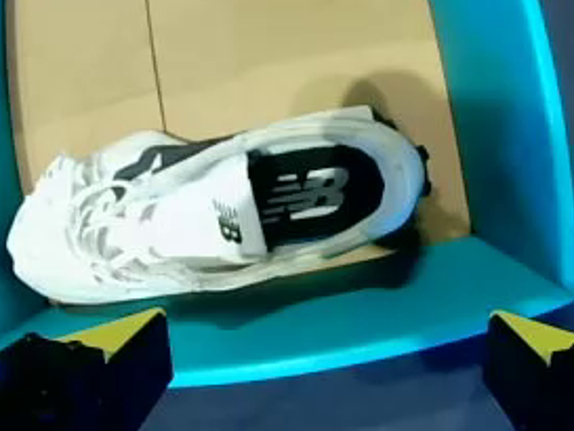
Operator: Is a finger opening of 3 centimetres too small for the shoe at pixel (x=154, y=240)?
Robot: Yes
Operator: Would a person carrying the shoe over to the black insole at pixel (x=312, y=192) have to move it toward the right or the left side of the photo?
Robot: Right
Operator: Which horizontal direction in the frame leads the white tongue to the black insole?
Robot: Right
